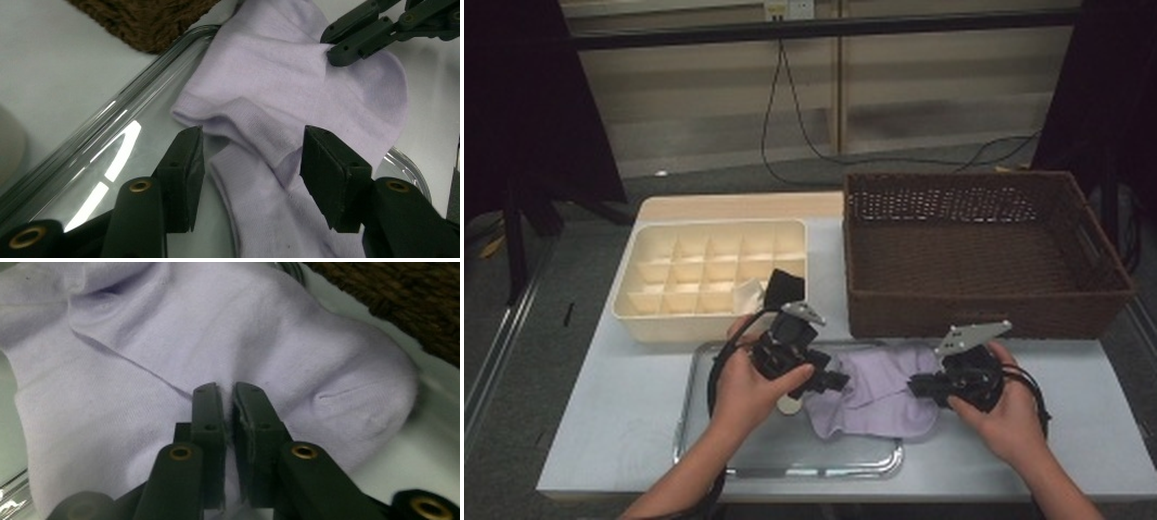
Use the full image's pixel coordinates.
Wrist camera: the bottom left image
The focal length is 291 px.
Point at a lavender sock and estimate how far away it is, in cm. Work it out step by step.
Position in the image: (199, 355)
Edge pixels: (17, 385), (377, 329)
Span in pixels = sqrt((377 - 17)^2 + (385 - 329)^2) = 364 px
Actual span ≈ 14.4 cm
Depth = focal length * actual span / span in pixels = 291 * 14.4 / 364 = 11.5 cm
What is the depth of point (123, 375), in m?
0.112
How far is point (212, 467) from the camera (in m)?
0.072
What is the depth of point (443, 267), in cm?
10.1
